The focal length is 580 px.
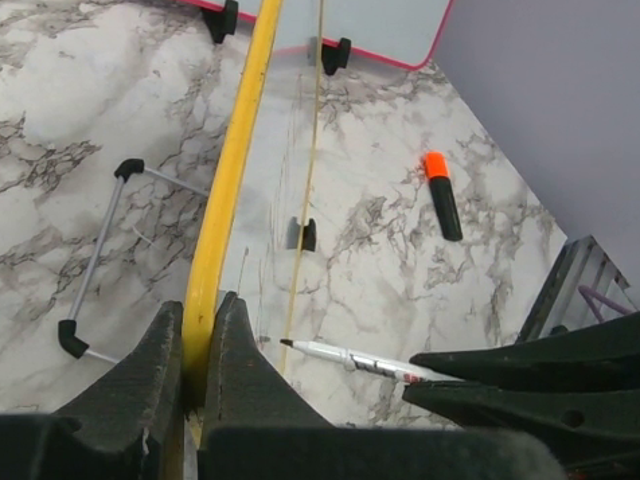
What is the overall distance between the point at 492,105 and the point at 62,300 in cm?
68.9

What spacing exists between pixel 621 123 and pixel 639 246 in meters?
0.17

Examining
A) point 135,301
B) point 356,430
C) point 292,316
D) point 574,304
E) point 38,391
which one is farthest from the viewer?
point 574,304

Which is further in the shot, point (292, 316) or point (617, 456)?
point (292, 316)

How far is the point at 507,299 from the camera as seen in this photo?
0.68 m

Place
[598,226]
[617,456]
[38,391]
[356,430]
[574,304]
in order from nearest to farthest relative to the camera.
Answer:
[356,430]
[617,456]
[38,391]
[574,304]
[598,226]

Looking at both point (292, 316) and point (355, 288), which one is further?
point (355, 288)

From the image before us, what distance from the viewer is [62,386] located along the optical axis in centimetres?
32.3

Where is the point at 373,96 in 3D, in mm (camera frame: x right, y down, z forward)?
(58, -165, 687)

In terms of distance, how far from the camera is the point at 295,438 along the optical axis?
3.4 centimetres

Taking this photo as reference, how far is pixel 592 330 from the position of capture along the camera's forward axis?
0.951 ft

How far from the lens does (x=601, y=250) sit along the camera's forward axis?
2.915 ft

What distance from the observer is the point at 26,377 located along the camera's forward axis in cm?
31.1

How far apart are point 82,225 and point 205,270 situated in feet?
0.94

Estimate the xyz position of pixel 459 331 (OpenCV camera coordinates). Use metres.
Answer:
(0.133, 0.090, 0.600)

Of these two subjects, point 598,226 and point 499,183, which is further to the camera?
point 598,226

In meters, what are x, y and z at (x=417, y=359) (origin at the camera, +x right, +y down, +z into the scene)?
(0.050, 0.064, 0.320)

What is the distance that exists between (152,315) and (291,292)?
0.12 metres

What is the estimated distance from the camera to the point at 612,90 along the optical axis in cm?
78.0

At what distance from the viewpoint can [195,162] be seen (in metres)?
0.47

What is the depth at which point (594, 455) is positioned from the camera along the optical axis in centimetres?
27.9

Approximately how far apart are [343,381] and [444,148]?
37.5 cm

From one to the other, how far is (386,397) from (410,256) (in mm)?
159
